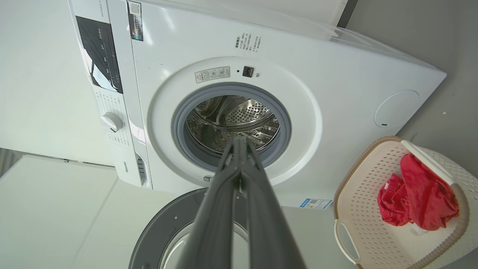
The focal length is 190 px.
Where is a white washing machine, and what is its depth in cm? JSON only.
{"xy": [211, 71], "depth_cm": 42.2}
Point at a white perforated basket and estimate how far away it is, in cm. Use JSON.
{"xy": [392, 247], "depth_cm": 46.8}
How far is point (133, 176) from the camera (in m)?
0.654
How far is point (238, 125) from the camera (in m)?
0.987
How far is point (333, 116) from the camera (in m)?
0.476
